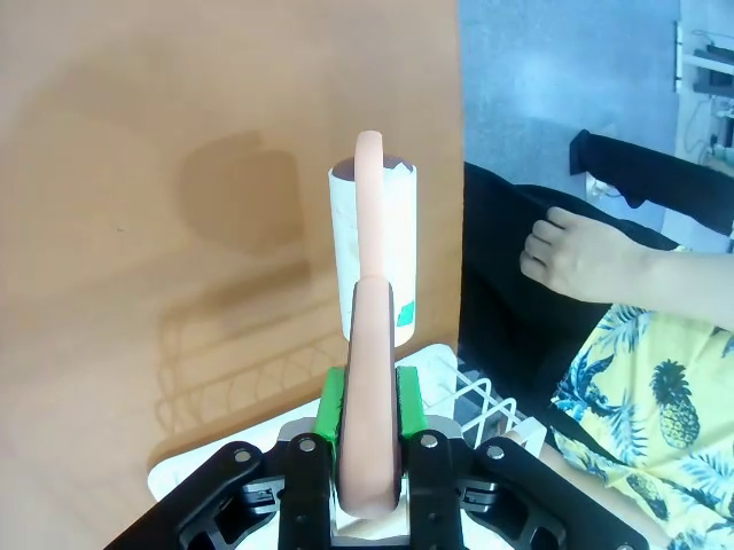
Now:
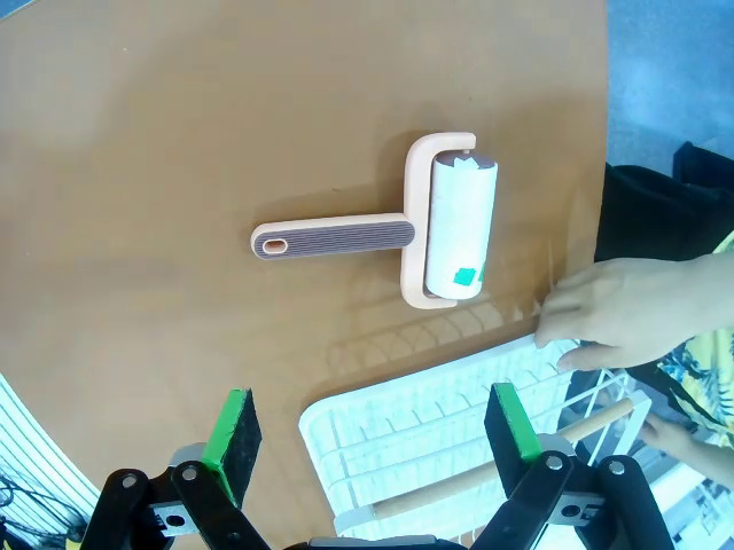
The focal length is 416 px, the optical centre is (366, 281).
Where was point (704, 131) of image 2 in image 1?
[602, 118]
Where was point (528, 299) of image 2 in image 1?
hidden
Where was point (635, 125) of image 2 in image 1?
[527, 118]
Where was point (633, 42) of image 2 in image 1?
[522, 35]
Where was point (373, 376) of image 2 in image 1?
[216, 430]
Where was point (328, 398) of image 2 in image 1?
[170, 458]
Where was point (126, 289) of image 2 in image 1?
out of view
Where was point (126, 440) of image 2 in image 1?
out of view
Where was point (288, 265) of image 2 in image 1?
[86, 322]
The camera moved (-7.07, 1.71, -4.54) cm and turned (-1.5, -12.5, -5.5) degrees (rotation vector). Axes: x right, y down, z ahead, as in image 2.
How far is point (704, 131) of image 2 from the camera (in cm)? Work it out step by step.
Match in image 1: (602, 118)
Lens distortion: too large to triangulate
Estimated depth ≈ 141.8 cm
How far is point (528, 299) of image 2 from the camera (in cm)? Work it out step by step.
Match in image 1: hidden, so can't triangulate
Estimated depth ≈ 39.4 cm
